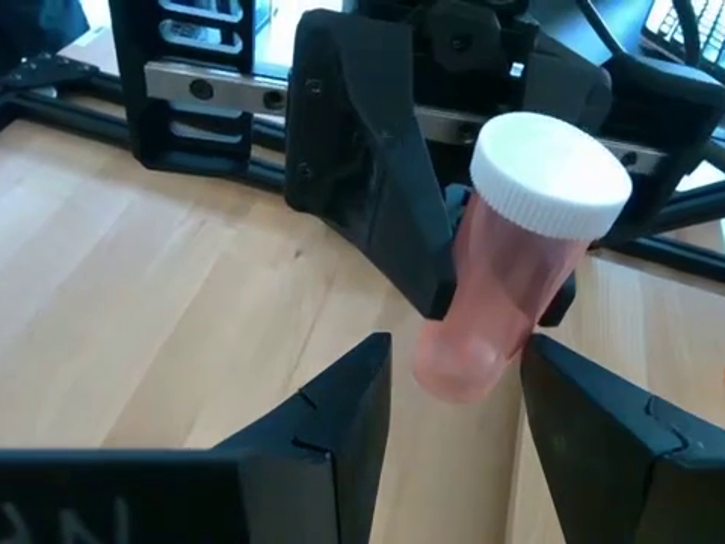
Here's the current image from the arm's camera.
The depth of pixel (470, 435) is 34 centimeters.
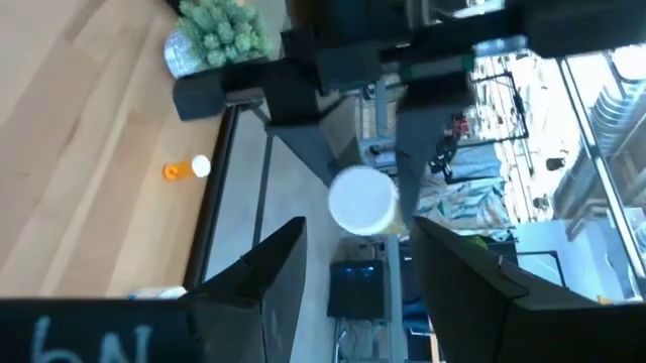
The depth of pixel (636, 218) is 299 centimeters.
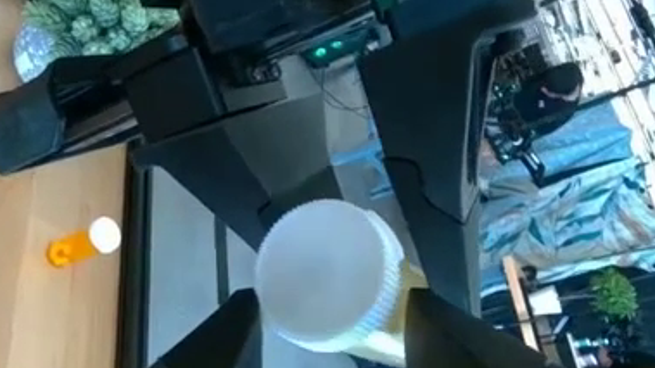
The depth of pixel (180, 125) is 13 centimeters.
